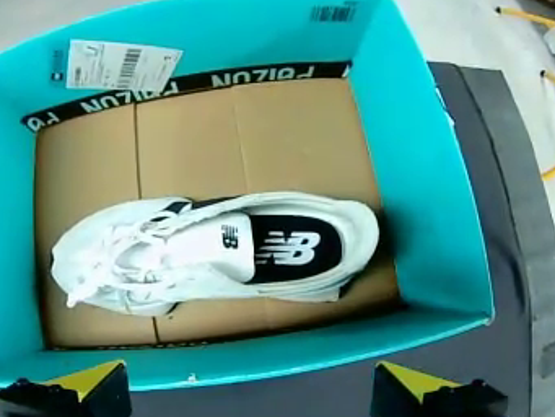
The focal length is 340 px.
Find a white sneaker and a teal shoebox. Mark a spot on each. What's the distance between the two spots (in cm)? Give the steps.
White sneaker: at (139, 256), depth ≈ 25.7 cm
Teal shoebox: at (280, 33), depth ≈ 27.9 cm
Offset in the image plane ≈ 23.8 cm
Depth offset = 27.9 - 25.7 = 2.2 cm
Straight-line distance = √(offset in the image plane² + depth offset²) = √(23.8² + 2.2²) = 23.9 cm
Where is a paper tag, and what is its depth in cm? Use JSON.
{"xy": [100, 65], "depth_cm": 27.8}
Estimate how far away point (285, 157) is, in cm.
35.6
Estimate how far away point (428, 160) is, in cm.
23.9
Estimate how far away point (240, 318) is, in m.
0.330
